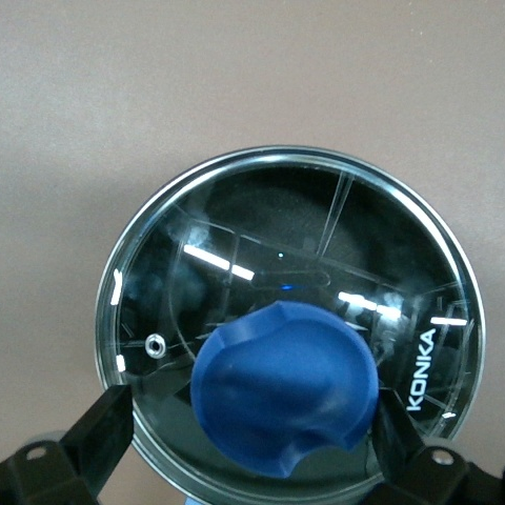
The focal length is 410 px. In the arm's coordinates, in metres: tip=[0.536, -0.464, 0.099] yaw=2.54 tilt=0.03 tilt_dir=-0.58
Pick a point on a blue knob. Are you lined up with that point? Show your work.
Blue knob: at (286, 381)
Spot straight below the gripper: (253, 411)
Error right in the picture ≈ 0.014 m
Error up in the picture ≈ 0.025 m
Picture right, in the arm's axes = (cos(yaw), sin(yaw)) = (cos(2.54), sin(2.54)) = (-0.824, 0.566)
Picture up, in the arm's axes = (-sin(yaw), cos(yaw)) = (-0.566, -0.824)
Move = error right × picture right + error up × picture up = 0.014 × (-0.824, 0.566) + 0.025 × (-0.566, -0.824) = (-0.026, -0.013) m
Target = tip + move = (0.536, -0.464) + (-0.026, -0.013) = (0.510, -0.477) m
Distance to move = √((-0.026)² + (-0.013)²) = 0.029 m
Lined up (within 0.02 m)? 0.029 ≥ 0.02, so no
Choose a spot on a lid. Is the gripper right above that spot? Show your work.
Lid: at (262, 226)
Spot straight below the gripper: (253, 411)
Error right in the picture ≈ 0.002 m
Error up in the picture ≈ 0.074 m
Picture right, in the arm's axes = (cos(yaw), sin(yaw)) = (cos(2.54), sin(2.54)) = (-0.824, 0.566)
Picture up, in the arm's axes = (-sin(yaw), cos(yaw)) = (-0.566, -0.824)
Move = error right × picture right + error up × picture up = 0.002 × (-0.824, 0.566) + 0.074 × (-0.566, -0.824) = (-0.044, -0.060) m
Target = tip + move = (0.536, -0.464) + (-0.044, -0.060) = (0.492, -0.524) m
Distance to move = √((-0.044)² + (-0.060)²) = 0.074 m
Lined up (within 0.02 m)? 0.074 ≥ 0.02, so no
